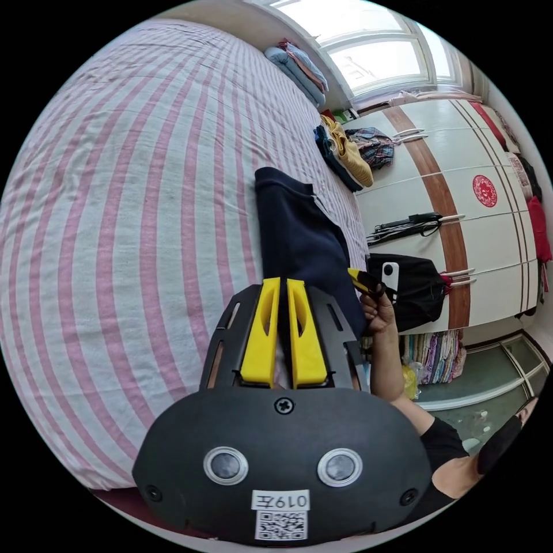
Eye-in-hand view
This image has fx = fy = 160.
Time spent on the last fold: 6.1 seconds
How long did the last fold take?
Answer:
The last fold took 6.1 seconds.
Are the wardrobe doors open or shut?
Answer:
They look shut.
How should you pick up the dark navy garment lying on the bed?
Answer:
Pinch it gently by an edge and lift slowly so the fabric doesn't snag or bunch up.
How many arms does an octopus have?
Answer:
An octopus has eight arms.
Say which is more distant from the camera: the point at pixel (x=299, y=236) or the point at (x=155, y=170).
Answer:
The point at pixel (x=299, y=236).
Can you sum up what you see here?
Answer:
A gripper with yellow fingers is over a striped bed with a dark navy garment on it, next to a white wardrobe with clothes hanging from it and a person's arm at the side.
